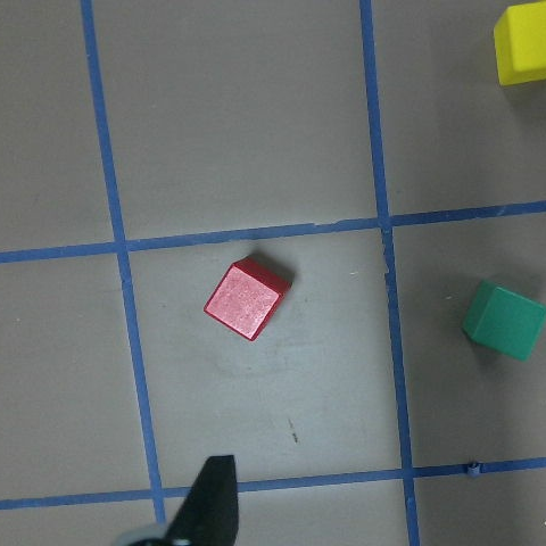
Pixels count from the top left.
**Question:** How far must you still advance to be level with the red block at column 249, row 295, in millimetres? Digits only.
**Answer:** 273

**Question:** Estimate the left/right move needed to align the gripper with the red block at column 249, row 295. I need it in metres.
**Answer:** 0.098 to the left

